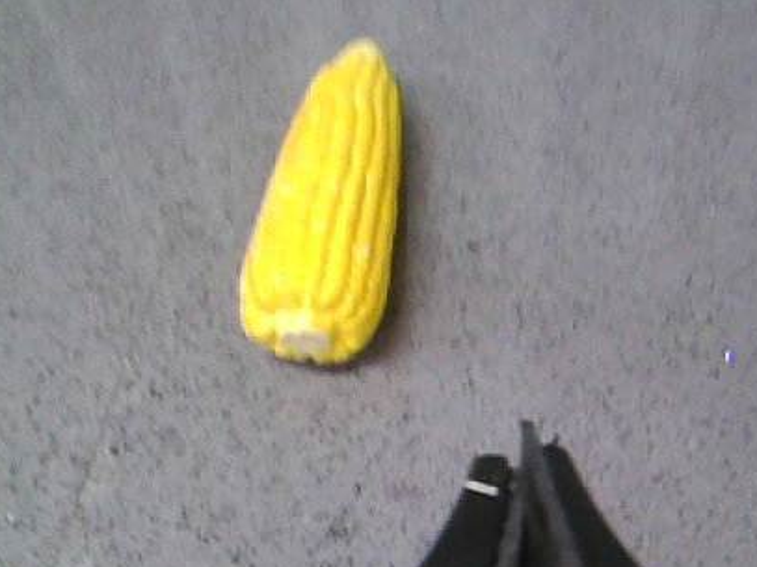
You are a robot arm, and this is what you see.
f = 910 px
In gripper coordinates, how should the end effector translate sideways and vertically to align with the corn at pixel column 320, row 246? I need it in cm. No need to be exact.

The gripper should go 7 cm left and 3 cm down.

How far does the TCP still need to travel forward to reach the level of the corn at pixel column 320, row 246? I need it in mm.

About 201 mm, forward only.

